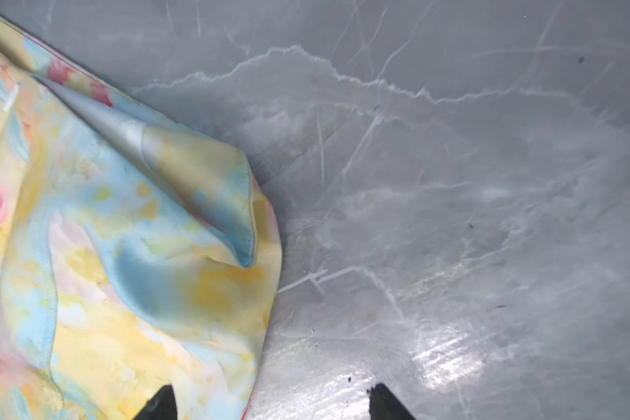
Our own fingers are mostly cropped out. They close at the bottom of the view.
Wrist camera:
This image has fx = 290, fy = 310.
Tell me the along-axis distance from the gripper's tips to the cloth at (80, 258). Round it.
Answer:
Looks like 0.06 m.
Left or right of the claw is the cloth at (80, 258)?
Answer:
Confirmed: left.
